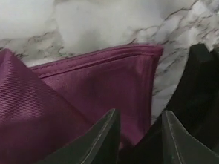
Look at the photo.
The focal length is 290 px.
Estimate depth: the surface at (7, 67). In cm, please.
It's about 14.6 cm away.
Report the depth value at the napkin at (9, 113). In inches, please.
Its depth is about 5.9 in.
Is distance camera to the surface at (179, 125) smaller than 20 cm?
yep
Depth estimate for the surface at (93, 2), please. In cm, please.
Looks like 18.4 cm.
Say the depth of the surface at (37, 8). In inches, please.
Depth: 6.4 in.
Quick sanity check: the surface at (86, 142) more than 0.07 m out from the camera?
yep
